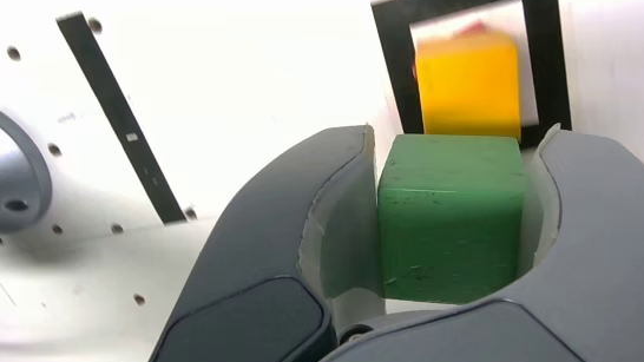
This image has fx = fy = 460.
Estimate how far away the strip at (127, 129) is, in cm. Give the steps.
Real size ≈ 14.9 cm
Edge pixels: (68, 15), (175, 221)
Size in the image = √((175 − 68)² + (221 − 15)²) = 232 px
Distance from the camera = focal length × real size ÷ size in the image = 460 × 14.9 ÷ 232 = 29.5 cm
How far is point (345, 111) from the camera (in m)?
0.28
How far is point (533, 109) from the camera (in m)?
0.27
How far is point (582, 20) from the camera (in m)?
0.25
